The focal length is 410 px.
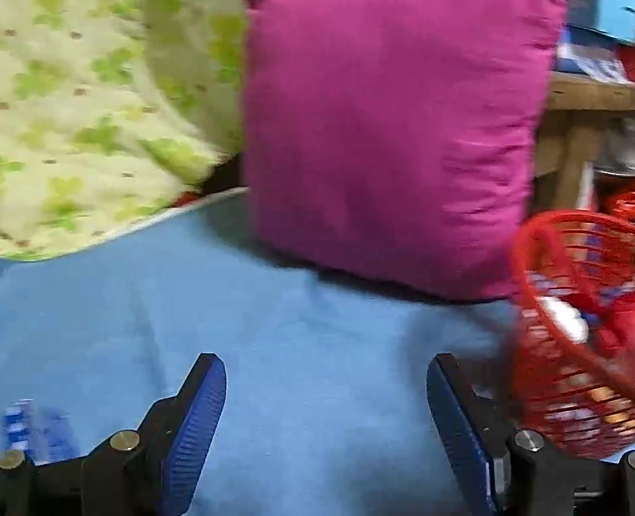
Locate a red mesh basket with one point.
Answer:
(574, 266)

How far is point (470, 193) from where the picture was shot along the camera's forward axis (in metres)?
0.34

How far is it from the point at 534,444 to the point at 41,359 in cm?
53.3

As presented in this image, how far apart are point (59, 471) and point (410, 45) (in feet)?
1.24

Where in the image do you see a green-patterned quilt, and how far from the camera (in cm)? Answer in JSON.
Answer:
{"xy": [59, 55], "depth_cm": 70.7}

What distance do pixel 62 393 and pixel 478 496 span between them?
44.8 cm

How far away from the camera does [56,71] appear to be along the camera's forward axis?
2.345 ft

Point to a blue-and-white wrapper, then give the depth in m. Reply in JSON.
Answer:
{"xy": [37, 431], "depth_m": 0.283}

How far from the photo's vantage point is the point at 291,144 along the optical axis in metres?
0.42

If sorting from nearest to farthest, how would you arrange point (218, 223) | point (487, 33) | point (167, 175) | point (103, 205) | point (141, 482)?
point (141, 482) < point (487, 33) < point (218, 223) < point (103, 205) < point (167, 175)

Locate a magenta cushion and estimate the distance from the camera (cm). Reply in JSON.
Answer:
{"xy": [396, 120], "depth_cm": 35.1}

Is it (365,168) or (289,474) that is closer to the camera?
(289,474)

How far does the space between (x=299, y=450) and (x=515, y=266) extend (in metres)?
0.23

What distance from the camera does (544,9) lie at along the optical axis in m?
0.26

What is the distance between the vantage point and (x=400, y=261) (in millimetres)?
421

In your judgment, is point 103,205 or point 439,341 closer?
point 439,341

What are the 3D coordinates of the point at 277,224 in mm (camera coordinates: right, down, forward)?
(-50, -42, 505)

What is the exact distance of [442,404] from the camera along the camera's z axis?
0.10 meters

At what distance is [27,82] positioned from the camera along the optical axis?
68.4 cm

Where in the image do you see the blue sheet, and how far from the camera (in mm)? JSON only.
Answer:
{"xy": [310, 331], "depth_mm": 422}

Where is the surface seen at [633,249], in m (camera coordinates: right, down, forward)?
(0.327, -0.009, 0.327)

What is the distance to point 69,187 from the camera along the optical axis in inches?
28.43
